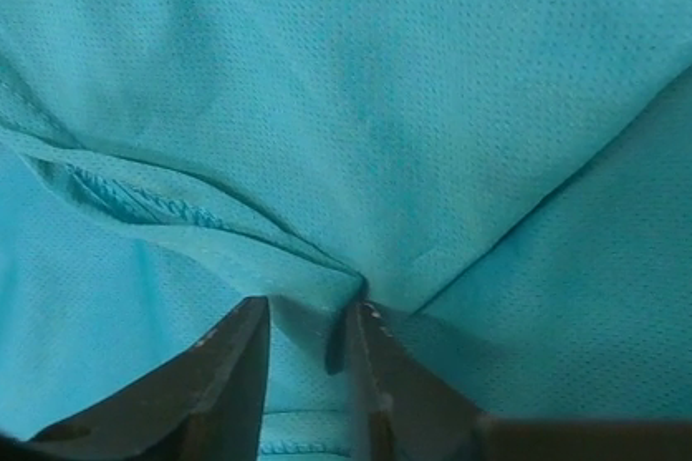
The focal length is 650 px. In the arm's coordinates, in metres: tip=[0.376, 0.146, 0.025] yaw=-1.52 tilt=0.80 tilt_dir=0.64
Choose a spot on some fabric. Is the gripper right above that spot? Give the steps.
Fabric: pixel (550, 131)
Where the gripper would land: (313, 315)
Offset right in the image ≈ 0.050 m
Offset up in the image ≈ 0.045 m
Image right, in the arm's axes = (cos(yaw), sin(yaw)) = (cos(-1.52), sin(-1.52)) = (0.051, -0.999)
Image up, in the arm's axes = (-sin(yaw), cos(yaw)) = (0.999, 0.051)
Move = offset right × image right + offset up × image up = 0.050 × (0.051, -0.999) + 0.045 × (0.999, 0.051) = (0.048, -0.048) m
New position = tip + move = (0.376, 0.146) + (0.048, -0.048) = (0.424, 0.098) m
Length of the move = √(0.048² + (-0.048)²) = 0.068 m
Lined up (within 0.02 m)? 0.068 ≥ 0.02, so no
